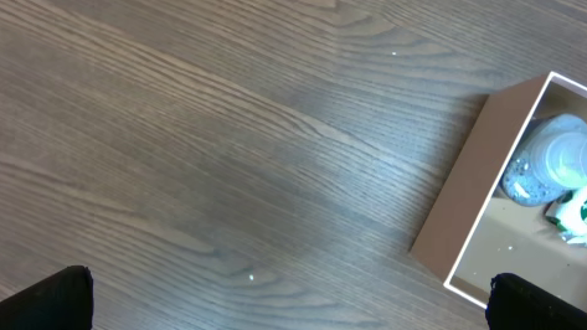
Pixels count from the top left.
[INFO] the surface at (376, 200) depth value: 41 centimetres
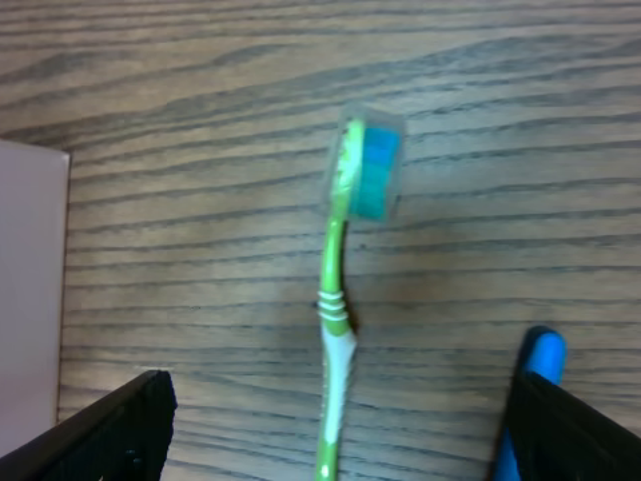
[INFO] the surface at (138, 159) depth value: 16 centimetres
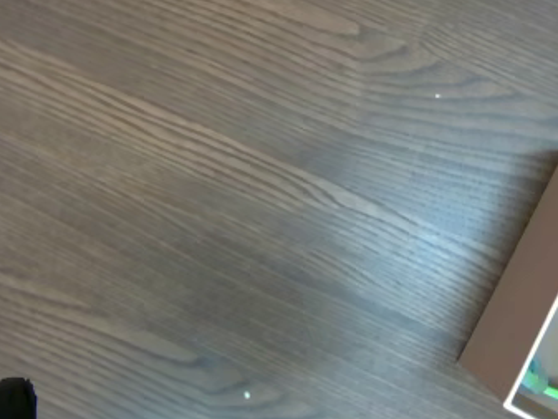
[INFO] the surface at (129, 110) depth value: 43 centimetres
